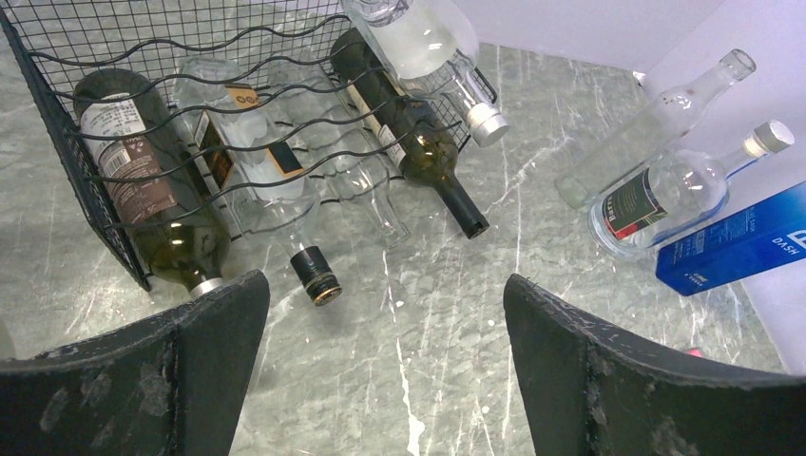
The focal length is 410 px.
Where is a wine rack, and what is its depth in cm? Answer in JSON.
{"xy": [74, 37], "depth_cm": 46.1}
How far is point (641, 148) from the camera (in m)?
0.483
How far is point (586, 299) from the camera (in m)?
0.538
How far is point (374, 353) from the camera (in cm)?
41.7
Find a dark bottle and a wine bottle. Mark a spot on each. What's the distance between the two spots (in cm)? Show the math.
Dark bottle: at (424, 154), depth ~ 46.5 cm
Wine bottle: at (676, 194), depth ~ 48.6 cm
Offset in the image plane ~ 30.5 cm
Depth offset = 48.6 - 46.5 = 2.1 cm
Straight-line distance = sqrt(offset in the image plane**2 + depth offset**2) = sqrt(30.5**2 + 2.1**2) = 30.6 cm
